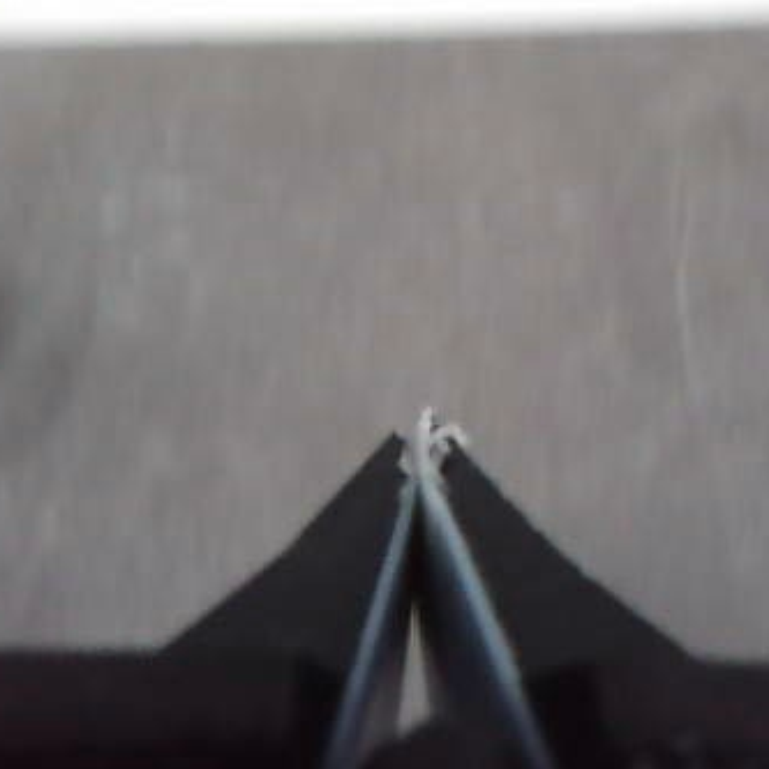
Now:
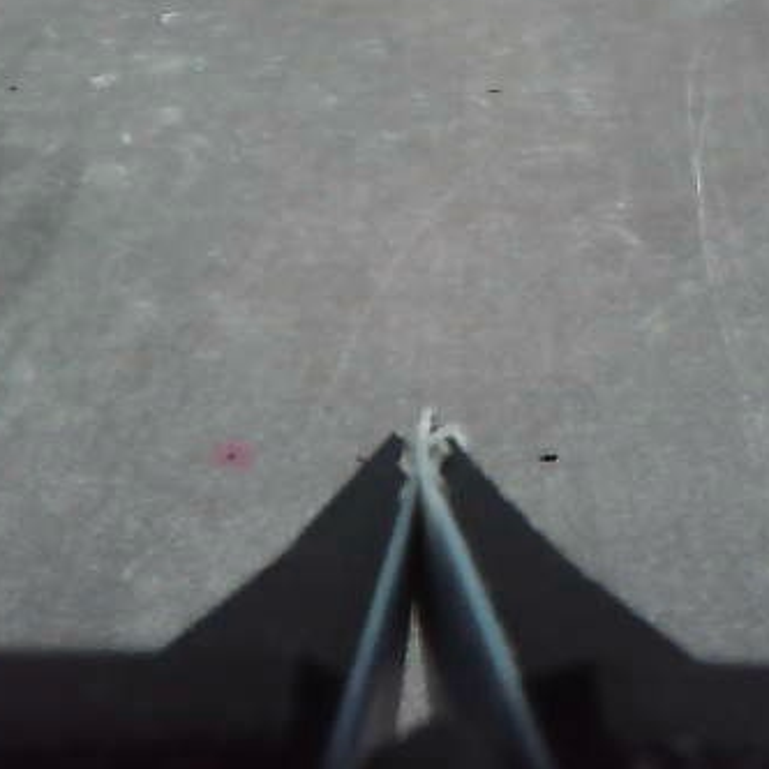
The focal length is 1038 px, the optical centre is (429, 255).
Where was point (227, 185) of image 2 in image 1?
[234, 315]
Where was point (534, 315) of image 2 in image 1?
[530, 439]
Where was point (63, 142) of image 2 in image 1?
[76, 275]
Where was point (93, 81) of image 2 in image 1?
[103, 213]
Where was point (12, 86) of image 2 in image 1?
[26, 221]
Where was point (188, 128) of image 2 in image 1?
[195, 256]
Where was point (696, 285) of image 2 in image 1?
[683, 403]
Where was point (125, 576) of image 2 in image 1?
hidden
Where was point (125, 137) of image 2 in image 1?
[135, 269]
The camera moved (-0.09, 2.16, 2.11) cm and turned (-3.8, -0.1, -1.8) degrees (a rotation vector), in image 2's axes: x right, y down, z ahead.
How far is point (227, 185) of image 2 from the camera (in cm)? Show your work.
Same point in image 1: (234, 315)
Lens distortion: small
Without the rotation = (234, 315) rotated by (3.8, 0.1, 1.8) degrees = (235, 240)
Shift in y = 240 - 185 = 55 px
Pixels from centre = 240 - 255 = -15 px
Depth = (focal length * move down - pixels from centre * move ahead) / shift = (1038 * 2.16 - (-15) * 2.11) / 55 = (2242.08 - (-31.65)) / 55 = 2273.73 / 55 = 41.3 cm
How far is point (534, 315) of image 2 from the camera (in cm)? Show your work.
Same point in image 1: (530, 439)
Lens distortion: small
Without the rotation = (530, 439) rotated by (3.8, 0.1, 1.8) degrees = (526, 372)
Shift in y = 372 - 315 = 57 px
Pixels from centre = 372 - 255 = 117 px
Depth = (focal length * move down - pixels from centre * move ahead) / shift = (1038 * 2.16 - 117 * 2.11) / 57 = (2242.08 - 246.87) / 57 = 1995.21 / 57 = 35.0 cm
